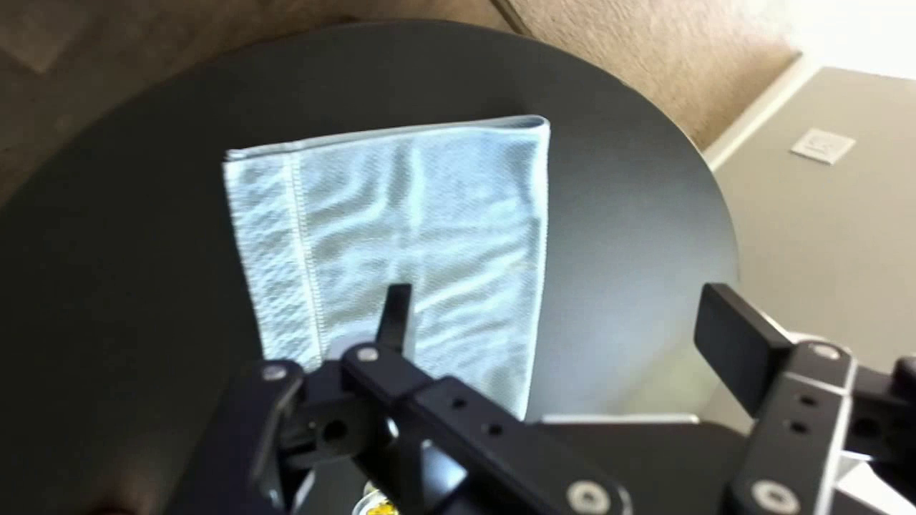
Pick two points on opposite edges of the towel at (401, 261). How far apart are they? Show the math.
Real span ≈ 34.5 cm
Edges: (240, 257), (543, 266)
Span in the image = √((543 - 240)² + (266 - 257)²) = 303 px
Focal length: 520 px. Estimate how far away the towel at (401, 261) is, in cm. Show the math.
Distance = focal length · real span / span in the image = 520 · 34.5 / 303 = 59.2 cm
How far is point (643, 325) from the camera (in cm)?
76.9
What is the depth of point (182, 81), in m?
0.444
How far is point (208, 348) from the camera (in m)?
0.559
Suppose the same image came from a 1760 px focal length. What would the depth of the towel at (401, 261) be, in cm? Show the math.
Distance = focal length · real span / span in the image = 1760 · 34.5 / 303 = 200.4 cm
